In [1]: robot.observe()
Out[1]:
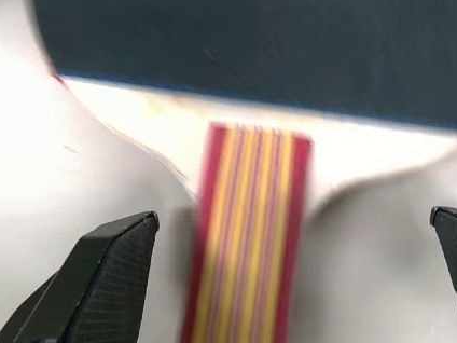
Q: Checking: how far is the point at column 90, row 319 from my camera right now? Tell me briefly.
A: That's 6.5 centimetres.
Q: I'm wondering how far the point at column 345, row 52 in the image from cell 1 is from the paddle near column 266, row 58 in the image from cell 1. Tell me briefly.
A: About 2.1 centimetres apart.
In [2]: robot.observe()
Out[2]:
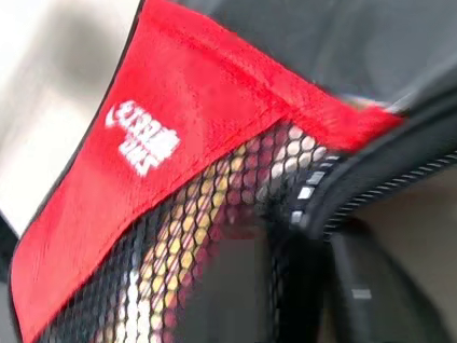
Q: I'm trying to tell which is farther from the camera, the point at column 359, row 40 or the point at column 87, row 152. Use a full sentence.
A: The point at column 87, row 152 is the more distant one.
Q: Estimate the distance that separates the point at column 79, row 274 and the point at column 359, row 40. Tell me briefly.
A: Approximately 9.6 centimetres.
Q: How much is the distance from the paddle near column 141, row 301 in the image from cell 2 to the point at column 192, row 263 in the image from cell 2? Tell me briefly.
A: Close to 1.6 centimetres.
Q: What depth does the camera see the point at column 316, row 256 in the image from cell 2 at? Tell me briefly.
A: It's 8.2 centimetres away.
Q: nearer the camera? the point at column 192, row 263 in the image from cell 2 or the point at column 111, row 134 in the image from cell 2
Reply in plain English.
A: The point at column 192, row 263 in the image from cell 2.
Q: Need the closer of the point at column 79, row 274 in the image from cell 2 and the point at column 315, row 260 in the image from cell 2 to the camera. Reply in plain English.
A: The point at column 315, row 260 in the image from cell 2, by the look of it.
